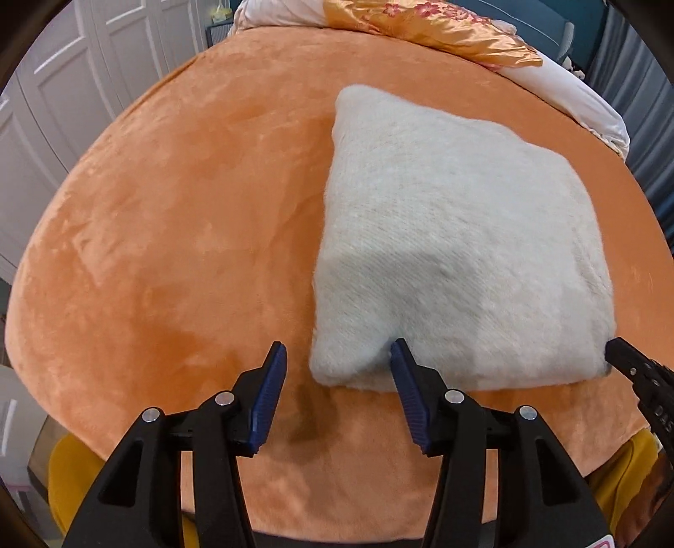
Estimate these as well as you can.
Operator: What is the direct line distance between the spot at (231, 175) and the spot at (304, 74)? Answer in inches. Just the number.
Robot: 10.9
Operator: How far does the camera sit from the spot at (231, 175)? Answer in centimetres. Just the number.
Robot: 20.8
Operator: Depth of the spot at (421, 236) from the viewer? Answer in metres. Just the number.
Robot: 0.109
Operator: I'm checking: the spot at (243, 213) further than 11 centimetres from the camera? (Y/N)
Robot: Y.
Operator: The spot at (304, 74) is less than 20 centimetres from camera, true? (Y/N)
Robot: N.
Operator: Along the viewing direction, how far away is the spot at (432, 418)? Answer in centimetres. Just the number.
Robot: 6.9
